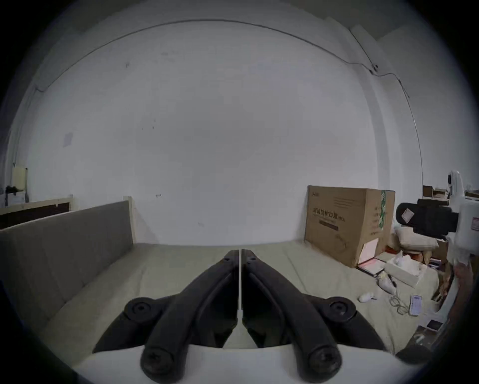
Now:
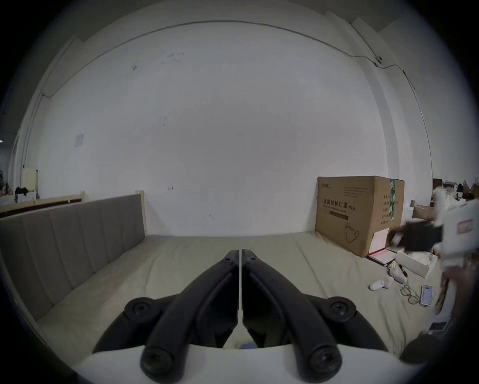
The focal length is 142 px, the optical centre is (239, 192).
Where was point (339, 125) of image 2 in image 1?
[332, 134]
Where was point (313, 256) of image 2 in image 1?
[303, 266]
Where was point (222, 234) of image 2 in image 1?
[211, 242]
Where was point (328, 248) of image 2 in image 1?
[317, 258]
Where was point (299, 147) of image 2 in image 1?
[291, 156]
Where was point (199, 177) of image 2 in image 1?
[189, 185]
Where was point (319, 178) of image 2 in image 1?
[309, 187]
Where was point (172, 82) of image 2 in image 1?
[164, 83]
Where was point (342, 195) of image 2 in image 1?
[332, 205]
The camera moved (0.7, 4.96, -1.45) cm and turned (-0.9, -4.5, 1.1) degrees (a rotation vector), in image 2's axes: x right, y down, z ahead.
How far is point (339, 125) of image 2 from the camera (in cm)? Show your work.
In image 1: (332, 134)
Lens distortion: too large to triangulate
Depth ≈ 112.0 cm
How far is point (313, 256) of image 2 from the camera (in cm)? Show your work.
In image 1: (303, 266)
Lens distortion: too large to triangulate
Depth ≈ 71.8 cm
